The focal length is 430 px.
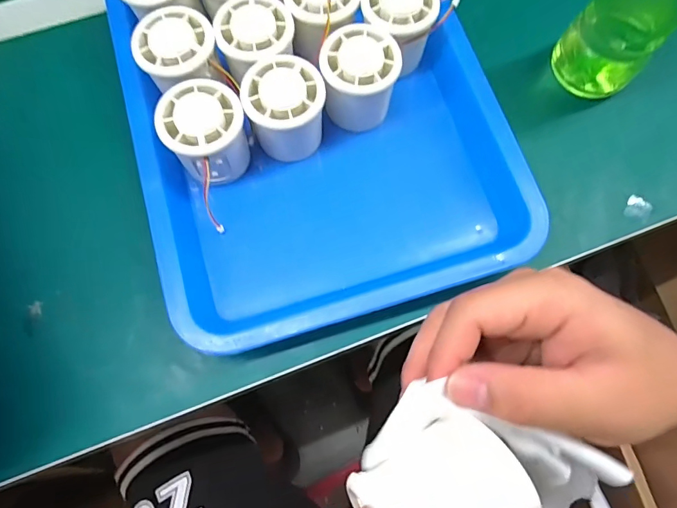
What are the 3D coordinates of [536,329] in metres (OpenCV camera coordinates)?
(0.082, 0.031, 0.177)

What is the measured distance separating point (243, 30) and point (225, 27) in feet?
0.04

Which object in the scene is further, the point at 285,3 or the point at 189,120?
the point at 285,3

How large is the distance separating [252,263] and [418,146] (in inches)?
6.41

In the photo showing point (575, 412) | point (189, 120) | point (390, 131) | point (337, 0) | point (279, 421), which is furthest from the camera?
point (279, 421)

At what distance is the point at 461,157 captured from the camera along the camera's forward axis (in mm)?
337

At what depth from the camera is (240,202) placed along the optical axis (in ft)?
1.10

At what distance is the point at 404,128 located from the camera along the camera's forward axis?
354 mm

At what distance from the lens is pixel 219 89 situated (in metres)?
0.29

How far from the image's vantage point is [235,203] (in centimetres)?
33.4

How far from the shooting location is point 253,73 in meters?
0.30

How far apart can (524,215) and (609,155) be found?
115 millimetres

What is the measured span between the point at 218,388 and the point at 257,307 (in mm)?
61

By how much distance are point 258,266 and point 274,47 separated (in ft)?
0.52

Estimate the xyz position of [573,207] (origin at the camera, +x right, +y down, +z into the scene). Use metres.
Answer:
(0.183, -0.036, 0.335)

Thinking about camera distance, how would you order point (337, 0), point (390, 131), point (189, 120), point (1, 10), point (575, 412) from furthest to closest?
1. point (1, 10)
2. point (390, 131)
3. point (337, 0)
4. point (189, 120)
5. point (575, 412)

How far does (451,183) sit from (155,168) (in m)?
0.22

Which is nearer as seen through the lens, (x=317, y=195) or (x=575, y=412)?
(x=575, y=412)

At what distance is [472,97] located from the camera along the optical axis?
12.71 inches

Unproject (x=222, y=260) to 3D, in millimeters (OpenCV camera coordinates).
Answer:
(-86, 5, 321)

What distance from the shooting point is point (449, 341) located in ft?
0.59

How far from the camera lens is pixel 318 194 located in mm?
354
